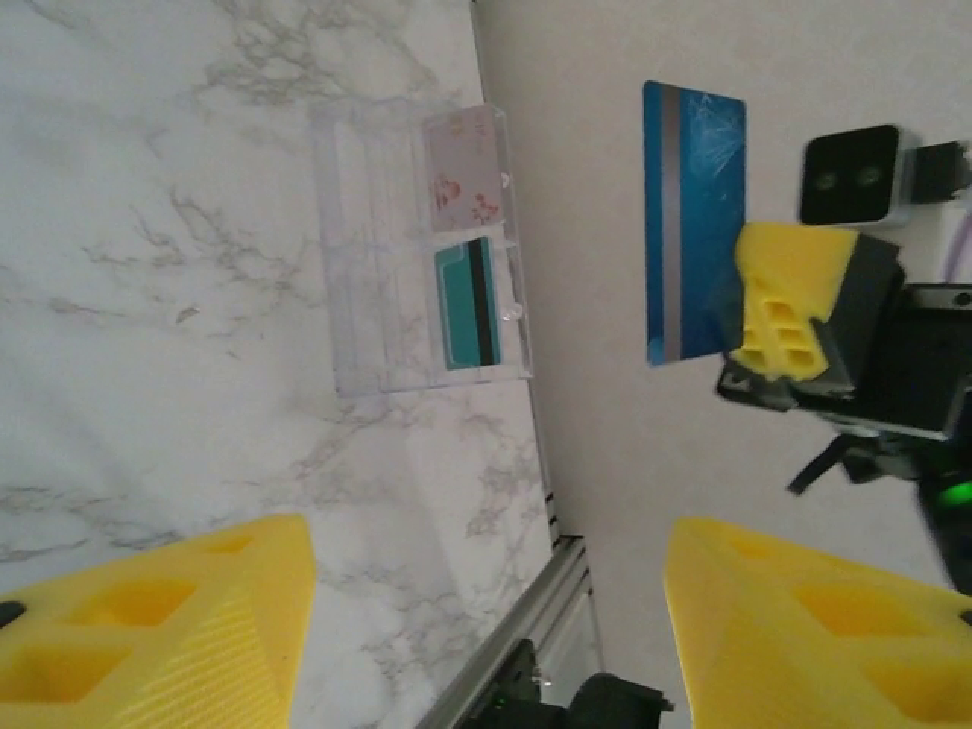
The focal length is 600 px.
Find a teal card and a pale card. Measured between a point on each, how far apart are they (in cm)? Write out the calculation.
Teal card: pixel (468, 304), depth ≈ 40.5 cm
Pale card: pixel (463, 152), depth ≈ 42.3 cm
Difference across the image ≈ 11.0 cm
Depth difference = 42.3 - 40.5 = 1.8 cm
Total distance = √(difference across the image² + depth difference²) = √(11.0² + 1.8²) = 11.1 cm
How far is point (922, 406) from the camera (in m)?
0.211
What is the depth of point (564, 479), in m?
0.787
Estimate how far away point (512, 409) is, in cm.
63.6
